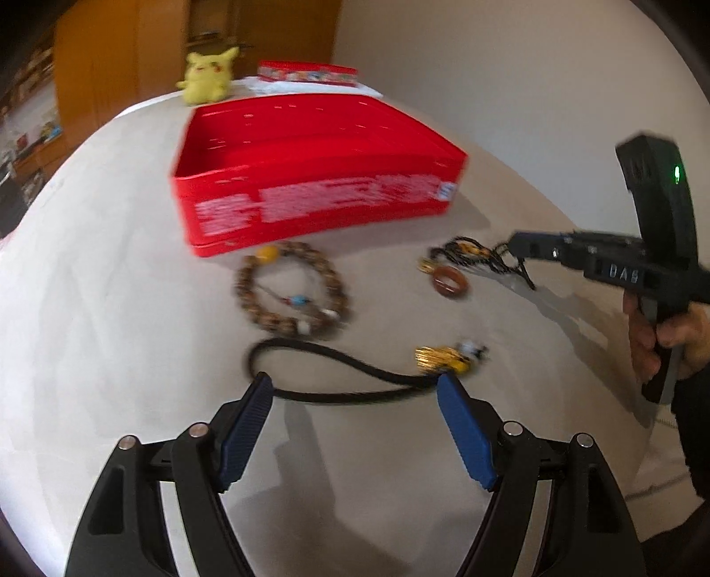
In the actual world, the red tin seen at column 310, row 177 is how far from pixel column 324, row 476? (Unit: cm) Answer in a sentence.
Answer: The distance is about 17.8 cm.
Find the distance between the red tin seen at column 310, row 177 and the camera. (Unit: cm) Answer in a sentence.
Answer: The red tin seen at column 310, row 177 sits about 16.9 cm away.
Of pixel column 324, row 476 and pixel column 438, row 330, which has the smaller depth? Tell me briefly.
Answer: Pixel column 324, row 476, it seems.
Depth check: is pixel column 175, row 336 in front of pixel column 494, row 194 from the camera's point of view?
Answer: Yes
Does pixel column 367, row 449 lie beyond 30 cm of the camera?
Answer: No
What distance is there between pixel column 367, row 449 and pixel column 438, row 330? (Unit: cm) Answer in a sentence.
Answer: I'd say 8.8 cm.
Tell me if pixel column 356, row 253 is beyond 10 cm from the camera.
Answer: Yes
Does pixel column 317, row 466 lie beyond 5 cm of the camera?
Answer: Yes
